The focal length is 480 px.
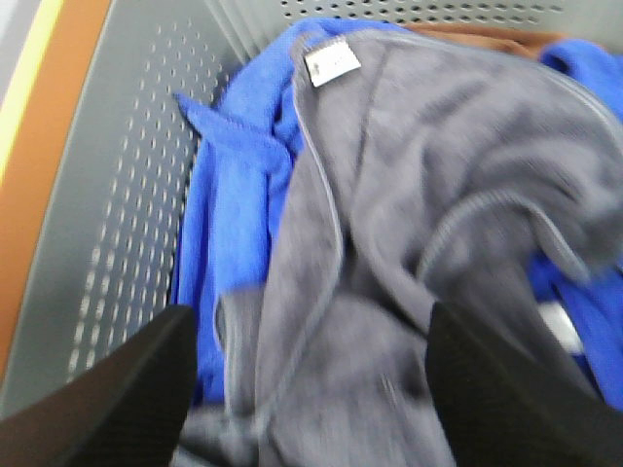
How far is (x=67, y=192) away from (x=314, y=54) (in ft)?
0.502

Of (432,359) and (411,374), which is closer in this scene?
(432,359)

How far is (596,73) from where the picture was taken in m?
0.249

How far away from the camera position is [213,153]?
0.889 feet

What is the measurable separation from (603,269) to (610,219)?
0.022m

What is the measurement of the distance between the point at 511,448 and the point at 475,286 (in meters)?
0.148

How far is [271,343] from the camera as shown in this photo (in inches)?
8.07

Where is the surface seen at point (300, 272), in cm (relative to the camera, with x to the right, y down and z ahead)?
(-0.4, 2.7, 21.3)

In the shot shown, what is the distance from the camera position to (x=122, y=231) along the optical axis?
0.708 feet

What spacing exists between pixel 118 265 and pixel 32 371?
0.057 m

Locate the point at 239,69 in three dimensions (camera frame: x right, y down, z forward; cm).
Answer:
(-4.7, -9.6, 32.5)

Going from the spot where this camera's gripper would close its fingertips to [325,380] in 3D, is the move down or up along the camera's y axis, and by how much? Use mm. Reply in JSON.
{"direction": "down", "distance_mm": 38}

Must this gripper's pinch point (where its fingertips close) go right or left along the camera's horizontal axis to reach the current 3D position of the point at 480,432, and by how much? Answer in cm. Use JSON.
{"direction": "right", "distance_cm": 3.2}

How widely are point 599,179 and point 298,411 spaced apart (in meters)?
0.164

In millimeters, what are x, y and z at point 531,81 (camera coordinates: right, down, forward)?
(109, -65, 238)

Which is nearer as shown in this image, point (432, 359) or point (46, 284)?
point (432, 359)

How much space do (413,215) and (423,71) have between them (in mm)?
88

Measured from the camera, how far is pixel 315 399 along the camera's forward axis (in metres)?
0.199

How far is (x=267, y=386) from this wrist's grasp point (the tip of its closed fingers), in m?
0.088

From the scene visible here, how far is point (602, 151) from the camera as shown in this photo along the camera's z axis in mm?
219

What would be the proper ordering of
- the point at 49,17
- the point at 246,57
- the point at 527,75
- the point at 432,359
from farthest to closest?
the point at 246,57, the point at 527,75, the point at 49,17, the point at 432,359

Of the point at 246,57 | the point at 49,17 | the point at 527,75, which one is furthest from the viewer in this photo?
the point at 246,57

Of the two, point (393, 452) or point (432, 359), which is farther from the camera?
point (393, 452)

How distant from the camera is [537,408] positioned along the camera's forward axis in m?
0.074

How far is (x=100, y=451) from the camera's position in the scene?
6.9cm

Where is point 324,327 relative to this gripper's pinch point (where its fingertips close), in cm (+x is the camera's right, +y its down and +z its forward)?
(0.6, 1.8, 8.5)

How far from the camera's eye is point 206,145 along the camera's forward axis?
0.271m
